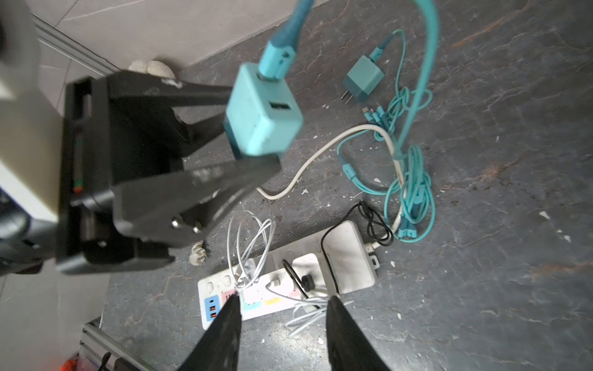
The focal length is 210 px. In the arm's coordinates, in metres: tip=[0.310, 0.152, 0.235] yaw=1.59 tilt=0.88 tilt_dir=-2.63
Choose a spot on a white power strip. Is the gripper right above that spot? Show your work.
White power strip: pixel (355, 266)
Where the gripper would land: (357, 268)
Offset right in the picture ≈ -0.003 m
Offset up in the picture ≈ 0.003 m
Picture right, in the arm's axes = (cos(yaw), sin(yaw)) = (cos(1.59), sin(1.59)) = (-0.019, 1.000)
Picture up, in the arm's axes = (-sin(yaw), cos(yaw)) = (-1.000, -0.019)
Move = offset right * picture right + offset up * picture up = -0.003 * (-0.019, 1.000) + 0.003 * (-1.000, -0.019) = (-0.003, -0.003) m
Target = tip + move = (0.310, 0.152) + (-0.003, -0.003) = (0.307, 0.149) m
Length of the move = sqrt((-0.003)^2 + (-0.003)^2) = 0.004 m
Lined up (within 0.02 m)? 0.004 < 0.02, so yes
